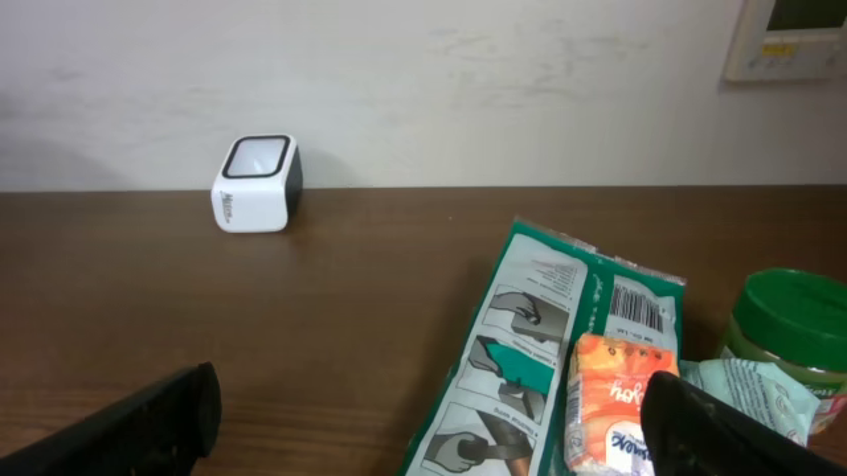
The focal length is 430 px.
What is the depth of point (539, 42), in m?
0.527
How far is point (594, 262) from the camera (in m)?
0.335
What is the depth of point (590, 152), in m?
0.591
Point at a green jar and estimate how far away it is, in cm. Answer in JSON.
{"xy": [786, 331], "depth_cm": 23.2}
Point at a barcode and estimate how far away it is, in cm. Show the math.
Pixel: (633, 306)
Endpoints: (612, 298), (661, 316)
Apparent size = sqrt((661 - 612)**2 + (316 - 298)**2) = 52 px
Real size ~ 3.5 cm
Depth = focal length * real size / apparent size = 430 * 3.5 / 52 = 28.9 cm
